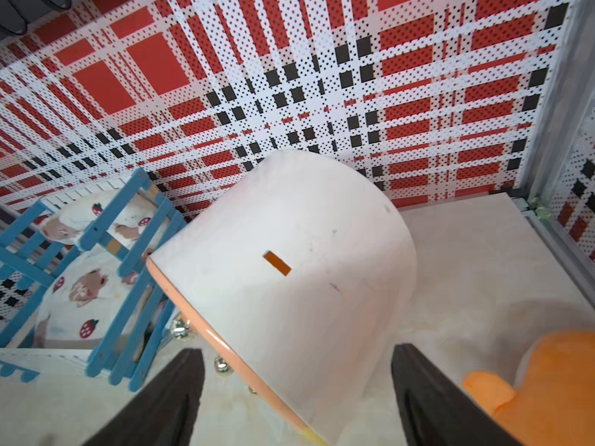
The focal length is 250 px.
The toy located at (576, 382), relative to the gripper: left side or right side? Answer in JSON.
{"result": "right"}
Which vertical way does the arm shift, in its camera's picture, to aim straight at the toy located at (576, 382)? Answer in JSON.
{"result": "down"}
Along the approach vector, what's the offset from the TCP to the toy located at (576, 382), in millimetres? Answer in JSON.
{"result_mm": 68}
